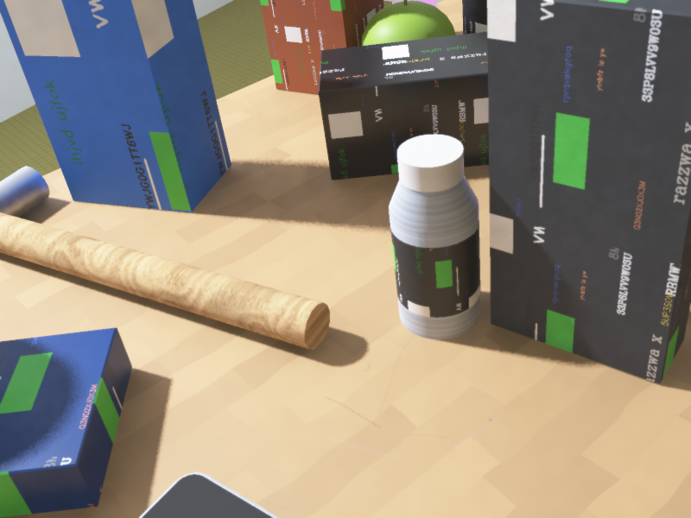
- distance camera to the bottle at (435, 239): 14.2 inches
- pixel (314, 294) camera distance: 17.3 inches
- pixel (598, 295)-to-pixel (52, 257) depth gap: 4.7 inches
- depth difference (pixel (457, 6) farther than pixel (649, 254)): 17.9 inches
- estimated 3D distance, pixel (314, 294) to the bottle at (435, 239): 4.0 inches
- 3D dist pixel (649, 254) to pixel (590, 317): 1.9 inches
